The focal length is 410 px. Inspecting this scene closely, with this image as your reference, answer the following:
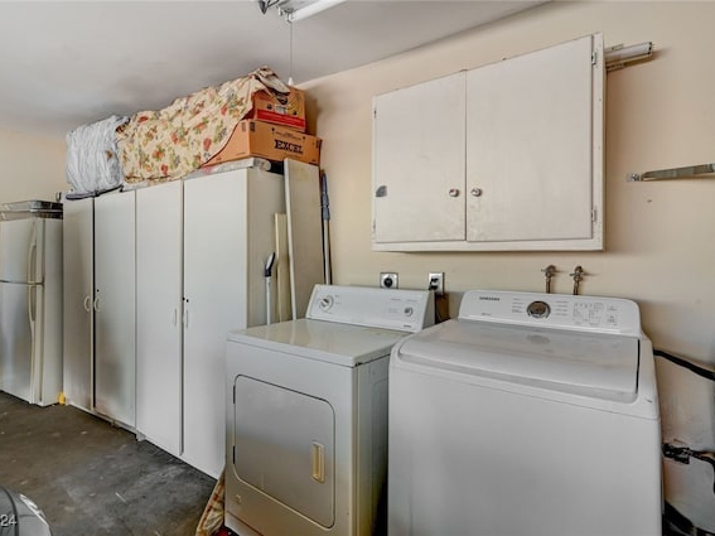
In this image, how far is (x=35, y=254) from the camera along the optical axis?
10.7ft

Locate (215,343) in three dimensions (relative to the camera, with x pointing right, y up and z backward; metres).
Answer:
(-0.78, -0.41, -2.23)

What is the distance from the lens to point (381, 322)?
75.3 inches

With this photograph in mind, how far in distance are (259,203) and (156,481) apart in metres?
1.66

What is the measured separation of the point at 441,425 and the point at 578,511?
1.27 feet

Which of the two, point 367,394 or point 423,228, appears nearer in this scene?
point 367,394

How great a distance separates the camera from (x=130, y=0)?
171 centimetres

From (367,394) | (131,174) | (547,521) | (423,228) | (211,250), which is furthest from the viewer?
(131,174)

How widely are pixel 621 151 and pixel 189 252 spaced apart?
7.03ft

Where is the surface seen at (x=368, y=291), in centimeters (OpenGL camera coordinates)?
(5, -12, -202)

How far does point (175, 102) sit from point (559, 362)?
2456mm

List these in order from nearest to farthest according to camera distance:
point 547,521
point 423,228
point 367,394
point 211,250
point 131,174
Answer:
point 547,521 → point 367,394 → point 423,228 → point 211,250 → point 131,174

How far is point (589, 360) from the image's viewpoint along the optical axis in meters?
1.18

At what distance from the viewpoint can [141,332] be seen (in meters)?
2.65

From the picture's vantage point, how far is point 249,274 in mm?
2063

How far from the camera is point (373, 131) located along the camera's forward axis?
1.98 m

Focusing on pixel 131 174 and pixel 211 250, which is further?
pixel 131 174

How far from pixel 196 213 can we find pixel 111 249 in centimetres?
104

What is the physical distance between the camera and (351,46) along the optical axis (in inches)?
83.0

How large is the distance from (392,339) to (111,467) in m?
1.98

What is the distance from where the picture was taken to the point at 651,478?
3.16ft

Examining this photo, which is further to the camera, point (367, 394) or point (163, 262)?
point (163, 262)

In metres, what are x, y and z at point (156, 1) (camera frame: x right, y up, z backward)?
(-0.85, 1.13, -1.72)
